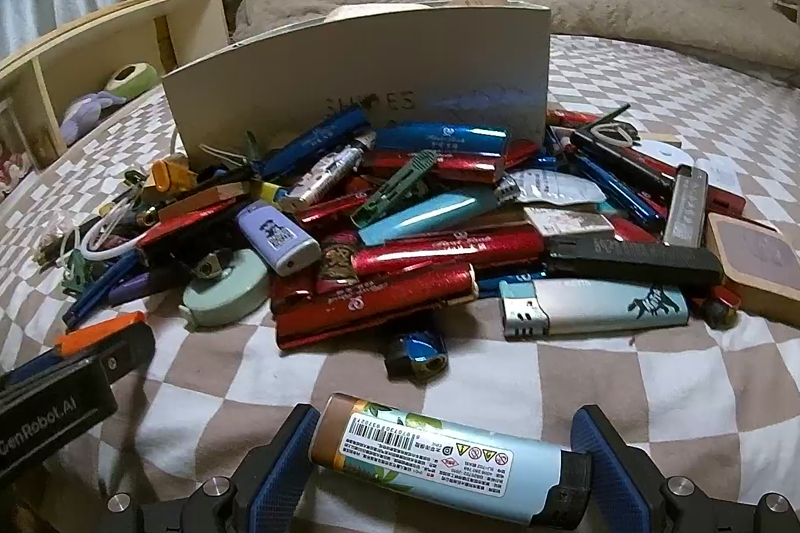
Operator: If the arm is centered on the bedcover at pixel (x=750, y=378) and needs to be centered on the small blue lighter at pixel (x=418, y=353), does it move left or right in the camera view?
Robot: left
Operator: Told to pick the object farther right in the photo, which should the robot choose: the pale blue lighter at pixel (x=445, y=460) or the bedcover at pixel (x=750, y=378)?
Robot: the bedcover
